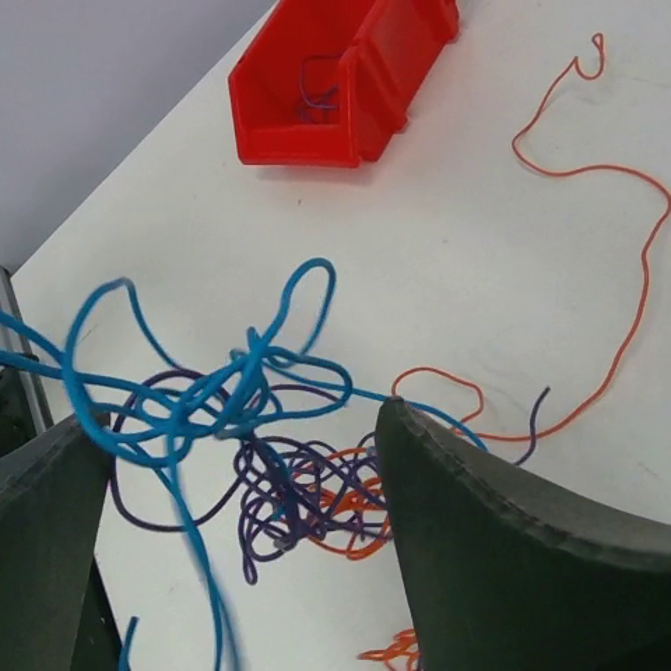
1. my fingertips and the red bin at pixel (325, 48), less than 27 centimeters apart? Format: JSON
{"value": false}
